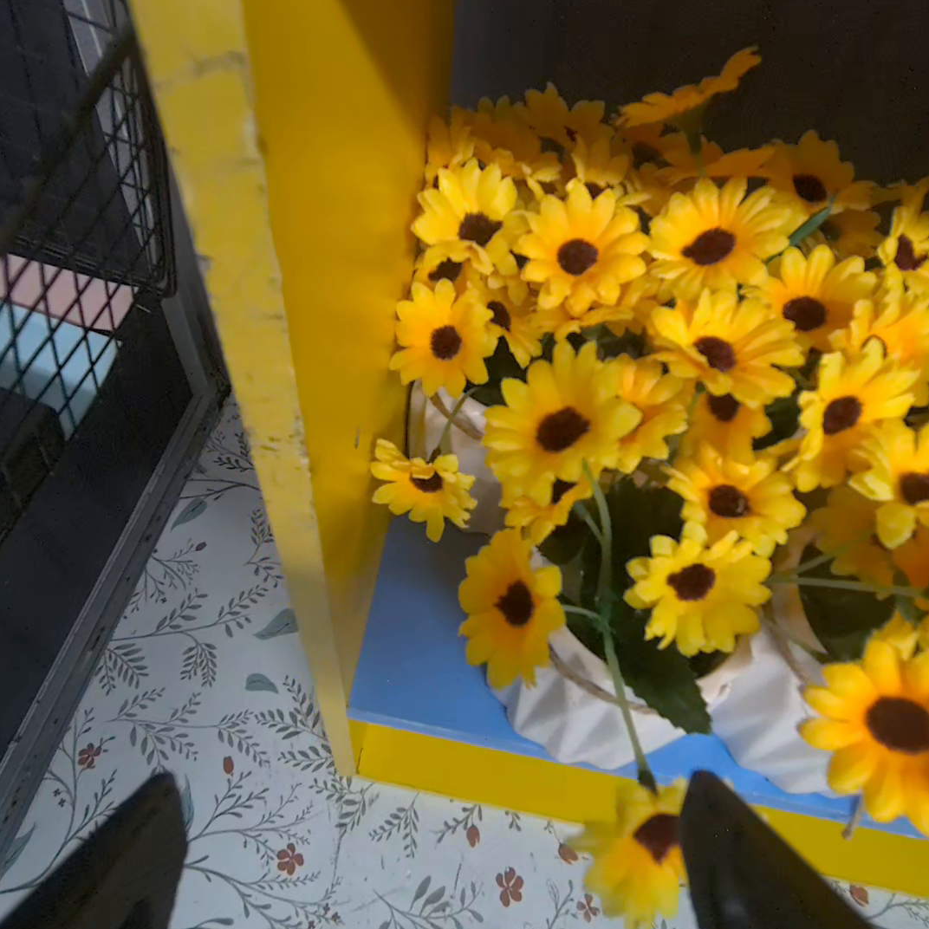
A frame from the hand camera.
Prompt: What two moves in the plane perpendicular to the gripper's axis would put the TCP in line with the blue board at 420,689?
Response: The gripper should go 0.4 centimeters to the left and 10.6 centimeters down.

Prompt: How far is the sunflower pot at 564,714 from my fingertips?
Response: approx 14.0 centimeters

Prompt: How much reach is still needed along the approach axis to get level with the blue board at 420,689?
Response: 12.4 centimeters from the fingertips.

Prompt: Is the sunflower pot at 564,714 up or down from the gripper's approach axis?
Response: It's down.

